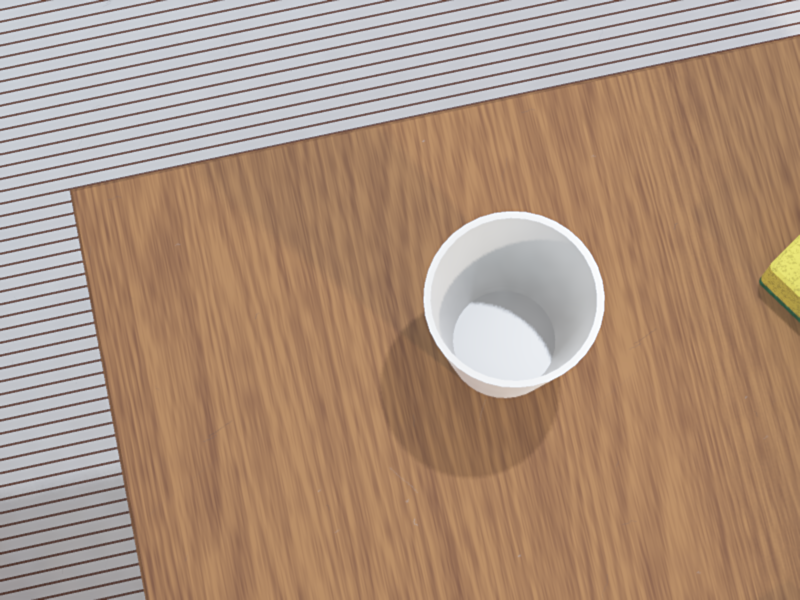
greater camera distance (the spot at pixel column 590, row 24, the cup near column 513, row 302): the spot at pixel column 590, row 24
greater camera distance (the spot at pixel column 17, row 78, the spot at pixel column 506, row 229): the spot at pixel column 17, row 78
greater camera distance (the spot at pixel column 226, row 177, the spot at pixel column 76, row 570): the spot at pixel column 76, row 570
